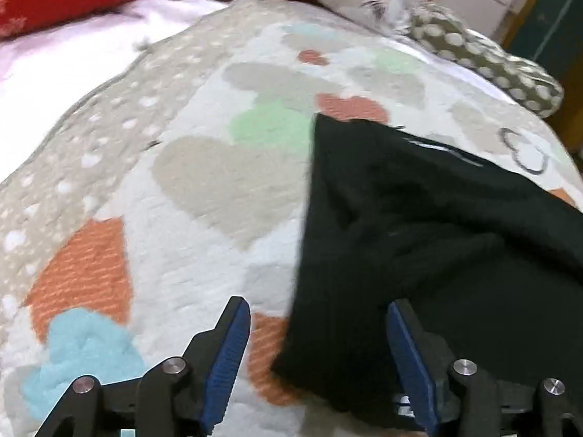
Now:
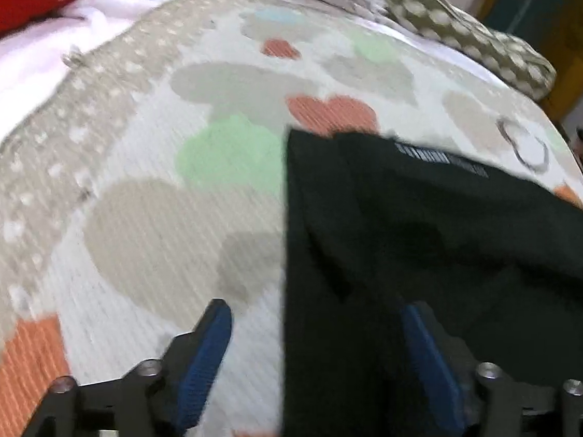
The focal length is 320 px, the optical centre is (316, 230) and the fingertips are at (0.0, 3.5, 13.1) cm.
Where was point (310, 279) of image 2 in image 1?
[326, 217]
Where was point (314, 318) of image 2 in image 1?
[327, 239]
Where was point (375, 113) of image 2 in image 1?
[389, 113]
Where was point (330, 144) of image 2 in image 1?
[349, 128]
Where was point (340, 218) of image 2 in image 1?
[355, 178]
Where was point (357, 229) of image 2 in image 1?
[366, 183]
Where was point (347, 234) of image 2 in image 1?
[358, 186]
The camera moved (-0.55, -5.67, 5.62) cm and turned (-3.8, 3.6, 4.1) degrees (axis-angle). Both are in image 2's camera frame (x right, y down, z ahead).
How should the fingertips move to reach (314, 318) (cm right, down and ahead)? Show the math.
Same point in image 1: (327, 239)
Lens distortion: small
Without the rotation = (327, 239) rotated by (3.8, -3.6, -4.1) degrees = (307, 218)
Shift in y = 218 - 318 = -100 px
Pixels from centre = 218 - 230 = -12 px
Depth = (focal length · move down - pixels from centre · move ahead) / shift = (320 · (-5.67) - (-12) · 5.62) / (-100) = (-1814.4 - (-67.44)) / (-100) = -1746.96 / (-100) = 17.5 cm
Right of the camera = (x - centre x) · depth / focal length = (314 - 316) · 17.5 / 320 = -0.1 cm
Down from the camera = (y - centre y) · depth / focal length = (318 - 230) · 17.5 / 320 = 4.8 cm
Offset = (right, down, depth) - fingertips = (-0.1, 4.8, 17.5) - (0.0, 3.5, 13.1) = (-0.1, 1.3, 4.4) cm
Would closing now pinch that exact spot? no
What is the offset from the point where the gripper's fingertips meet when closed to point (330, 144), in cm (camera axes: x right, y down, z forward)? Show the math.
Same point in image 1: (349, 128)
Lens distortion: too large to triangulate
Depth ≈ 24.0 cm
Right of the camera ≈ 1.1 cm
Down from the camera ≈ -6.6 cm
Offset = (right, down, depth) - fingertips = (1.1, -6.6, 24.0) - (0.0, 3.5, 13.1) = (1.1, -10.1, 10.9) cm
Would closing now pinch that exact spot? no
